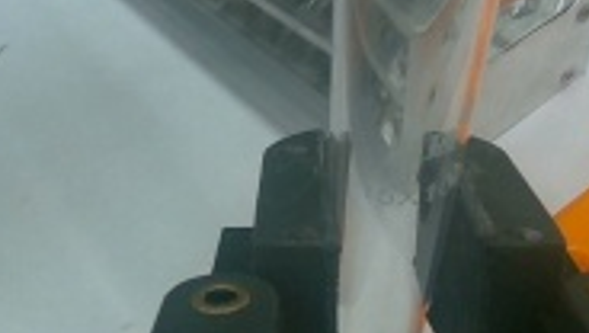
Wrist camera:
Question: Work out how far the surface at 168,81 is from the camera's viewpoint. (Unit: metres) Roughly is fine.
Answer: ~0.32 m

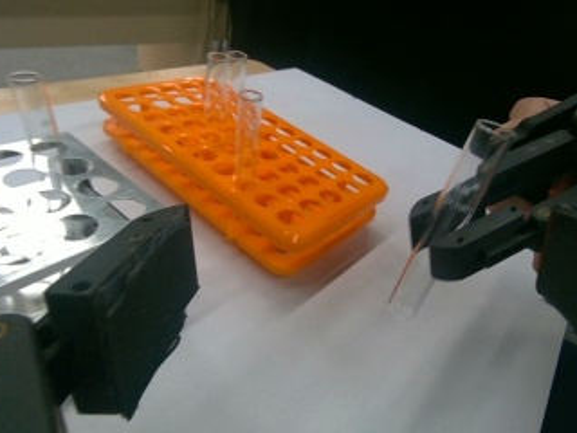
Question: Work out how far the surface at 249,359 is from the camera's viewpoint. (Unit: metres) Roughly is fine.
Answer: ~0.23 m

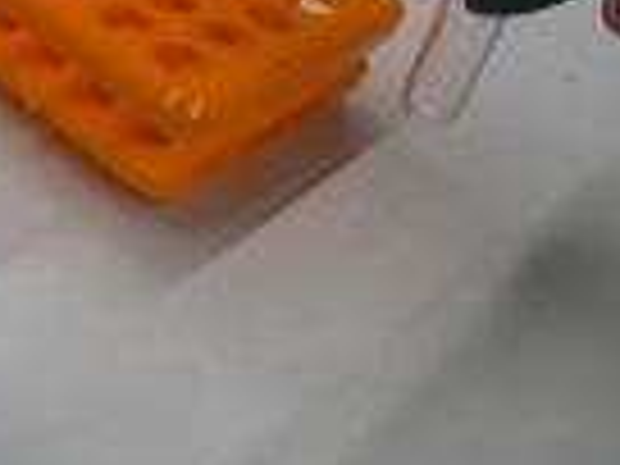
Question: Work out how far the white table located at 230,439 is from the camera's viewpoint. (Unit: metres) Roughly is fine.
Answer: ~0.25 m

